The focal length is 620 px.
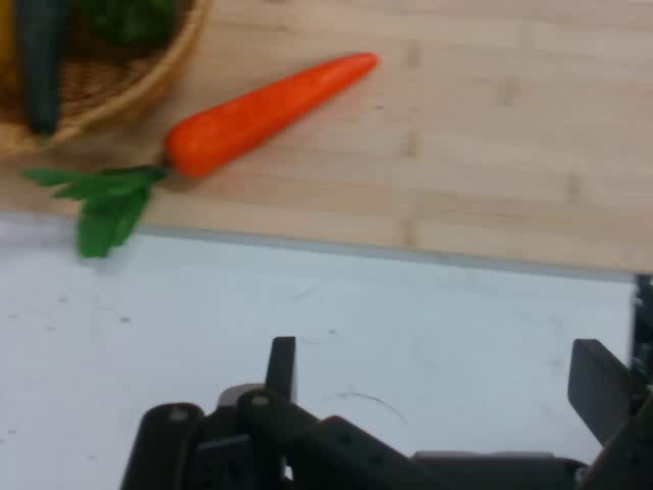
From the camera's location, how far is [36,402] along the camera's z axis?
441 mm

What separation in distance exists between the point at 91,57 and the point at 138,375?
0.232 meters

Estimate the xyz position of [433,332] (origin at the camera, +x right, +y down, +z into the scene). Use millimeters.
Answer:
(75, 63, 440)

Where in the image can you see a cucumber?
[40, 62]

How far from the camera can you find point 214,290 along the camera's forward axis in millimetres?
448

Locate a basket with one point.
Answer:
(112, 96)

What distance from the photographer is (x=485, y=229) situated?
44.7 cm

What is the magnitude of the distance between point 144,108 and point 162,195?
0.063 m

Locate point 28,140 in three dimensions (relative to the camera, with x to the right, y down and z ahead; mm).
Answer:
(-172, -60, 359)

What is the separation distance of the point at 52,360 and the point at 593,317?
38.6 cm

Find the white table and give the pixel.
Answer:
[307,306]

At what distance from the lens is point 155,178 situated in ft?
1.396

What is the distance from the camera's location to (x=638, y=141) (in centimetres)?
45.3

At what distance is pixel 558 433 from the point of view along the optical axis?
42.8 centimetres

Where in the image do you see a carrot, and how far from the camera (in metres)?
(266,111), 0.437 metres

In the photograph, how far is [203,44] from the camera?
46.8 cm

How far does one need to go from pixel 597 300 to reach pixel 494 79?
0.177 metres

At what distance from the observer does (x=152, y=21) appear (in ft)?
1.410
